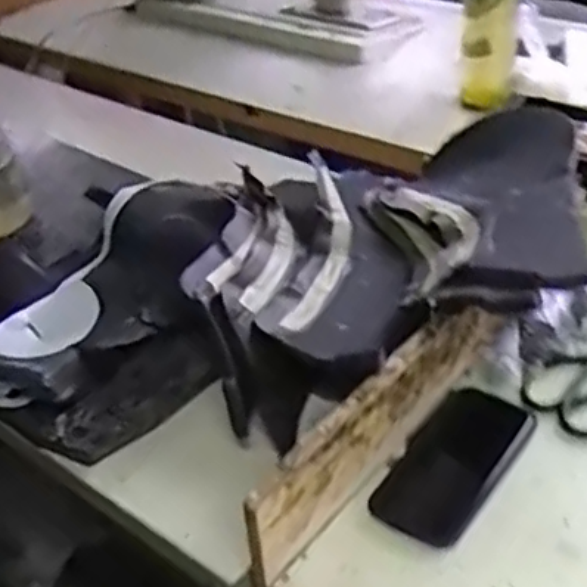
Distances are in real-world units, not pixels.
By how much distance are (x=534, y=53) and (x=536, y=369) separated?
2.176 ft

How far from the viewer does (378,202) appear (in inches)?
39.72

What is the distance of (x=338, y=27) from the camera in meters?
1.603

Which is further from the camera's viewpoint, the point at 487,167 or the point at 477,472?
the point at 487,167

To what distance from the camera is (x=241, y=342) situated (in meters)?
0.798

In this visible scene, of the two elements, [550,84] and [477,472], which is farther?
[550,84]

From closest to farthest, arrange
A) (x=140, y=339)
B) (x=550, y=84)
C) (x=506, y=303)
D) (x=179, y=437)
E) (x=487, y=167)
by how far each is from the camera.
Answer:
1. (x=506, y=303)
2. (x=179, y=437)
3. (x=140, y=339)
4. (x=487, y=167)
5. (x=550, y=84)

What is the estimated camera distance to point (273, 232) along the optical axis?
3.037ft

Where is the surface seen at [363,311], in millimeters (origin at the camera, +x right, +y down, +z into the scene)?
(75, 20, 930)

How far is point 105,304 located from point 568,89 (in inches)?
27.56

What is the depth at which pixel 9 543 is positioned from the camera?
4.305ft

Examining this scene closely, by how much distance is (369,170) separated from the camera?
3.554ft

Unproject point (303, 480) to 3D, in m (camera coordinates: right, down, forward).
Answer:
(0.007, 0.142, 0.657)

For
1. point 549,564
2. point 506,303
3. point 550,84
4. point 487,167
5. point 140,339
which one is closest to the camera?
point 549,564

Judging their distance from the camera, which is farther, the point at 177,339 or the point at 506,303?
the point at 177,339

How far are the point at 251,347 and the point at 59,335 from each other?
216mm

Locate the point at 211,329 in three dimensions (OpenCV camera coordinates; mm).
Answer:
(-77, 34, 824)

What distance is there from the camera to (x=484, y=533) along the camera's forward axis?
2.255ft

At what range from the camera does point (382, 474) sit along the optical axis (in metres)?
0.753

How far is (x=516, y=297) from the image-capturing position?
723 millimetres

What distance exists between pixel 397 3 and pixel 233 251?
0.981 metres

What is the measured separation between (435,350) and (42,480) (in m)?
0.754

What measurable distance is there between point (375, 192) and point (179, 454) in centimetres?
39.7
